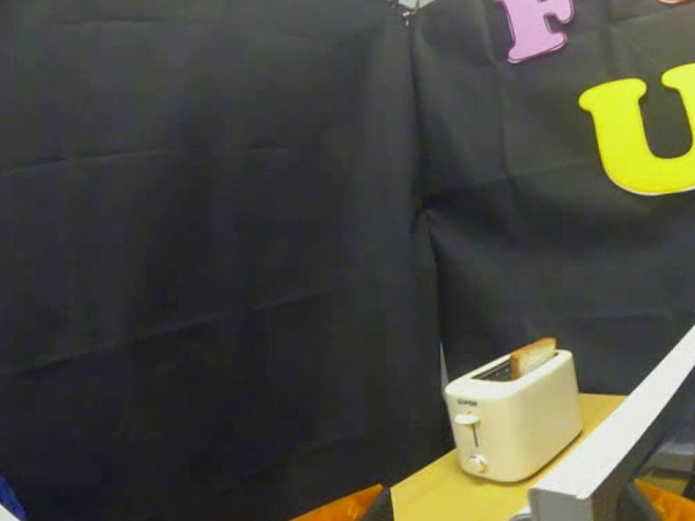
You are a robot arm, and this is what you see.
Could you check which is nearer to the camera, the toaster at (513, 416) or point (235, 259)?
the toaster at (513, 416)
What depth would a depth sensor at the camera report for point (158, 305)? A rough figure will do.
0.77 m
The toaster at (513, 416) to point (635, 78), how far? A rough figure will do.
0.80 m
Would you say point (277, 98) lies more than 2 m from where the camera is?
no
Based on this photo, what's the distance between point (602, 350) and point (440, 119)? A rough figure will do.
0.74 m
